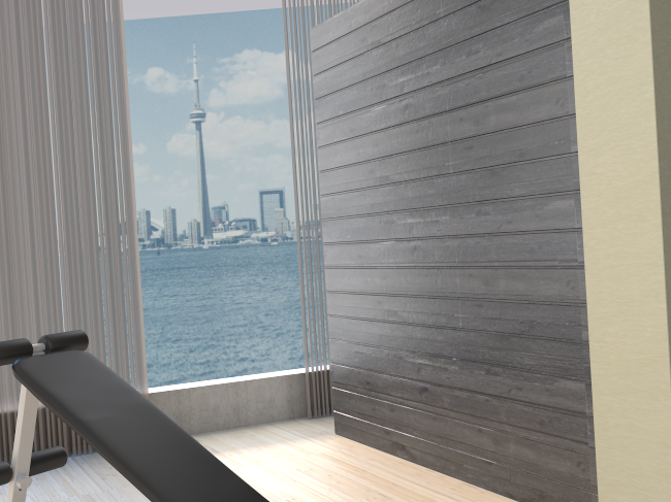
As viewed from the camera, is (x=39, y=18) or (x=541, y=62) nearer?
(x=541, y=62)

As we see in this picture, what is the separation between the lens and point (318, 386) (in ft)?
17.4

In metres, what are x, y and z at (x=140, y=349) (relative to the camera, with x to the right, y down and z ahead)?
(-1.03, 0.53, 4.86)

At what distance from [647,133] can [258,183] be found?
3295cm

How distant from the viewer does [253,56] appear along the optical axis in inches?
1346

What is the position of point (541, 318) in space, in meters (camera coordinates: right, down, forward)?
(0.73, 0.24, 3.24)

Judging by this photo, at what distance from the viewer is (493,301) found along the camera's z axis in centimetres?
350

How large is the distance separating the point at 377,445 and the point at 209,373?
30.7 m

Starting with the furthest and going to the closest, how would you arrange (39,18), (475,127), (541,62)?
(39,18) → (475,127) → (541,62)

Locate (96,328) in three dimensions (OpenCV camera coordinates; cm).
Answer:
(-125, 40, 479)

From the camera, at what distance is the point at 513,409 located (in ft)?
11.2

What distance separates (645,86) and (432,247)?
2.32m

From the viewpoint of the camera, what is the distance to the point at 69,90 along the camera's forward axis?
475 centimetres

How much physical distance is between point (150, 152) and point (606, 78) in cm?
3390

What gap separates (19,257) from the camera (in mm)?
4628

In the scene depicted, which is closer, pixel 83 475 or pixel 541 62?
pixel 541 62

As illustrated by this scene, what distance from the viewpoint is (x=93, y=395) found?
309cm

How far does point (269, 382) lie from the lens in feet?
17.3

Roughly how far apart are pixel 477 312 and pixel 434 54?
1081 mm

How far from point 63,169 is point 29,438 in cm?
180

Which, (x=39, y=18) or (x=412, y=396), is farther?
(x=39, y=18)

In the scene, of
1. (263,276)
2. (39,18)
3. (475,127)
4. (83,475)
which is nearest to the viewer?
(475,127)

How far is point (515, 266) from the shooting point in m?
3.36
